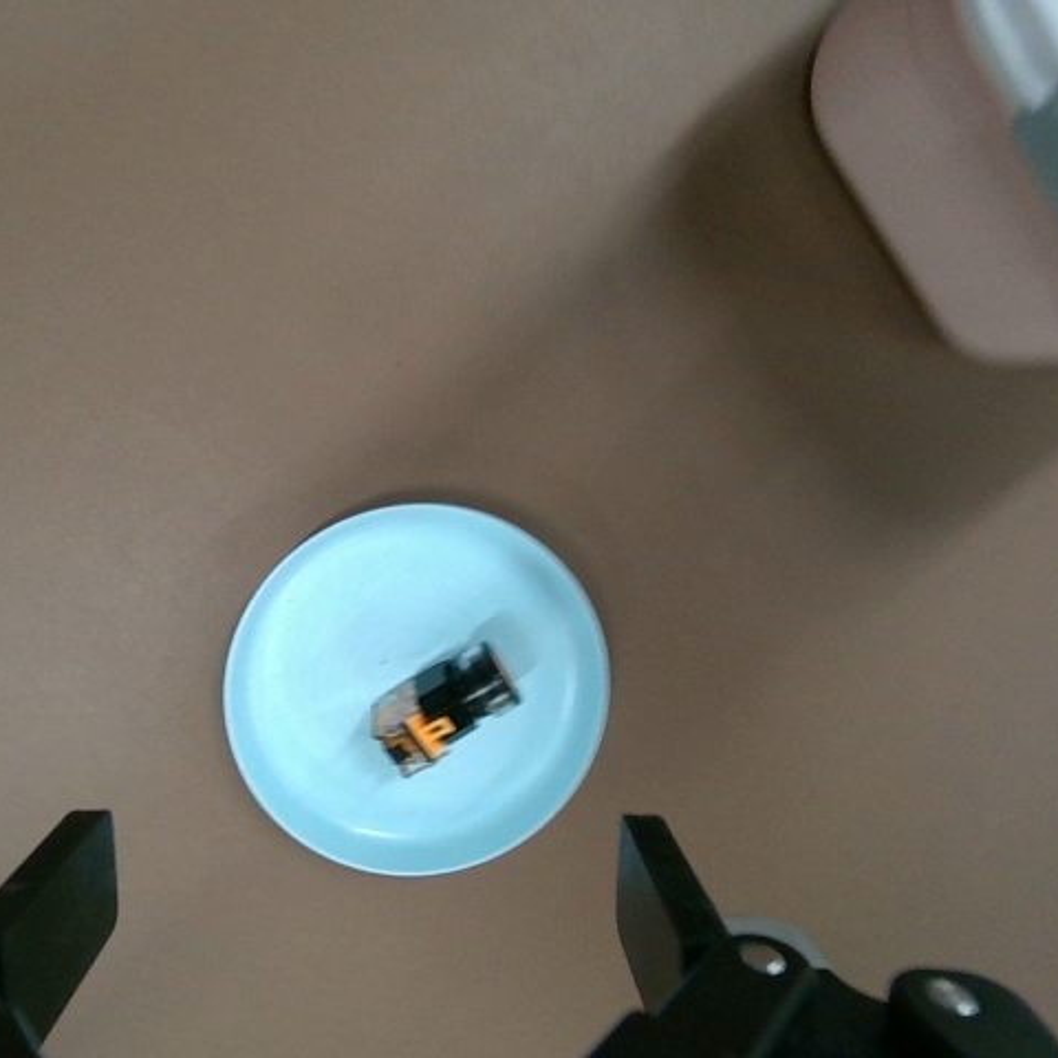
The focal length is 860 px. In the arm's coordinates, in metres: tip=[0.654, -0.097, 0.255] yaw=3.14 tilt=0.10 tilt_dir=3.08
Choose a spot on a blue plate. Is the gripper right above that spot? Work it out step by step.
Blue plate: pixel (397, 585)
Going straight down, the gripper lands at: (350, 619)
Gap right in the picture ~ 0.023 m
Gap up in the picture ~ 0.016 m
Picture right, in the arm's axes = (cos(yaw), sin(yaw)) = (cos(3.14), sin(3.14)) = (-1.000, 0.002)
Picture up, in the arm's axes = (-sin(yaw), cos(yaw)) = (-0.002, -1.000)
Move = gap right * picture right + gap up * picture up = 0.023 * (-1.000, 0.002) + 0.016 * (-0.002, -1.000) = (-0.023, -0.016) m
Target = tip + move = (0.654, -0.097) + (-0.023, -0.016) = (0.631, -0.113) m
Distance to move = sqrt((-0.023)**2 + (-0.016)**2) = 0.028 m
Lined up (within 0.02 m)? 0.028 >= 0.02, so no
